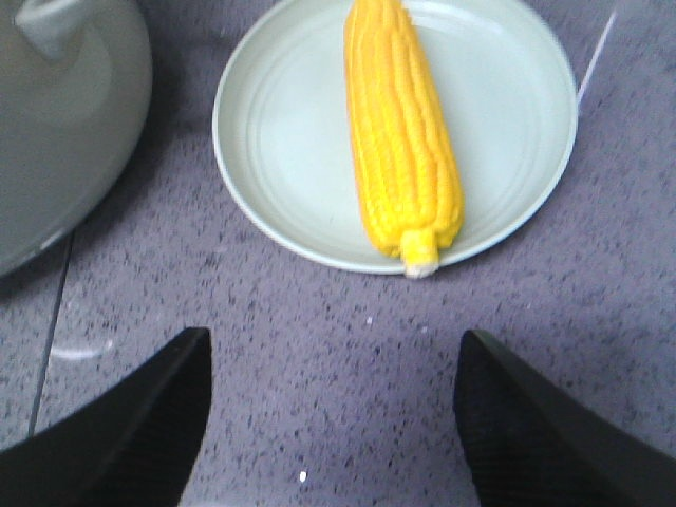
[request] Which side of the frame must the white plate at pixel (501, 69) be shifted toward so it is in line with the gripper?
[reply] left
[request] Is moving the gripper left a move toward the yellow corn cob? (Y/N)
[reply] N
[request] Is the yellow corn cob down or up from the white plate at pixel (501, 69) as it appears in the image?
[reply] down
